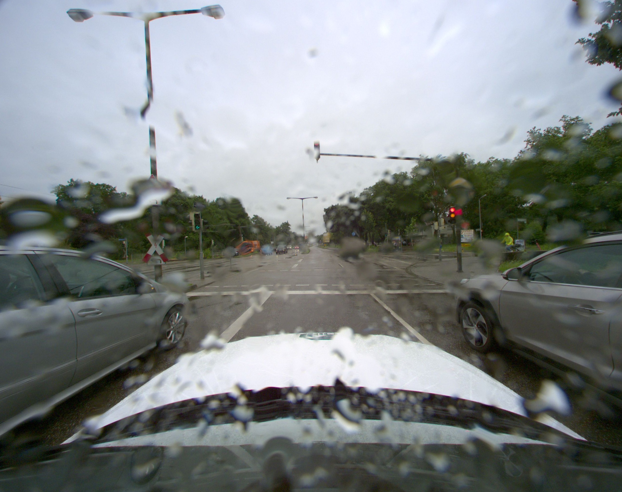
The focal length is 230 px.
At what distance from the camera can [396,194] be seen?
43.2 m

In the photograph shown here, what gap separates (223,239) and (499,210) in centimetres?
6926

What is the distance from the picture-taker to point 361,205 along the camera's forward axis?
45574 millimetres

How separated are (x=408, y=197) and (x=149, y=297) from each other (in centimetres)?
4431

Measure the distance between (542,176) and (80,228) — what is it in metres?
83.4

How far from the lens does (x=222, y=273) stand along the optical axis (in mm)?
13554

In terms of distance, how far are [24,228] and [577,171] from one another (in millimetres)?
99666

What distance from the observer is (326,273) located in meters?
12.3

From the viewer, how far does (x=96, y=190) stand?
198 ft

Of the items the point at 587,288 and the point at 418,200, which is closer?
the point at 587,288

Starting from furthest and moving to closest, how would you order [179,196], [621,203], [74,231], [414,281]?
[74,231], [621,203], [414,281], [179,196]

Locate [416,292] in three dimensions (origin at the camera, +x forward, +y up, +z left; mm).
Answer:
(7370, -1496, -3204)

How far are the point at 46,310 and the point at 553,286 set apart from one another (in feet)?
15.0

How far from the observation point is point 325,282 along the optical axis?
31.4 ft

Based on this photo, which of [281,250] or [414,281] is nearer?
[414,281]

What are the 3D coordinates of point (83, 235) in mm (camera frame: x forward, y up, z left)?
(39709, 1525, 39609)

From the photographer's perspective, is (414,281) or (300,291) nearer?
(300,291)

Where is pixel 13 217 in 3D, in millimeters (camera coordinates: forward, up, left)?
(48817, 5601, 63400)

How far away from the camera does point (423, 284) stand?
8818mm

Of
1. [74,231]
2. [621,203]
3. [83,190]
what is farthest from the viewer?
[83,190]

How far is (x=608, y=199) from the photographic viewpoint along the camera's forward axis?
3302cm

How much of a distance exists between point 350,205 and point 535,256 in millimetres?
45604

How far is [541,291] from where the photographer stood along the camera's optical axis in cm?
235
